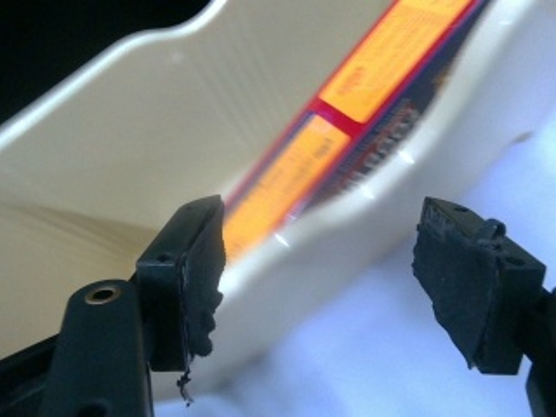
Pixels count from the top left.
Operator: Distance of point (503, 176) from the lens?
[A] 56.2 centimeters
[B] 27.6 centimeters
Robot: B
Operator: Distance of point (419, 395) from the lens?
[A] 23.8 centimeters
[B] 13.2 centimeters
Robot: A
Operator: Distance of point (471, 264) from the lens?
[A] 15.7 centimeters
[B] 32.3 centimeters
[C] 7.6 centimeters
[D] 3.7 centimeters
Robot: C
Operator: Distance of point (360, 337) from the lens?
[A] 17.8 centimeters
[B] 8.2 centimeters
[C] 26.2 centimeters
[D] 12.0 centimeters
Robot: C
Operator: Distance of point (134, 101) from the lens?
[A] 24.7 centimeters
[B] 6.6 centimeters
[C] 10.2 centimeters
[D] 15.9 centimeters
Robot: A
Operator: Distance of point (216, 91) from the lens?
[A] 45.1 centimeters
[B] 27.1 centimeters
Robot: B
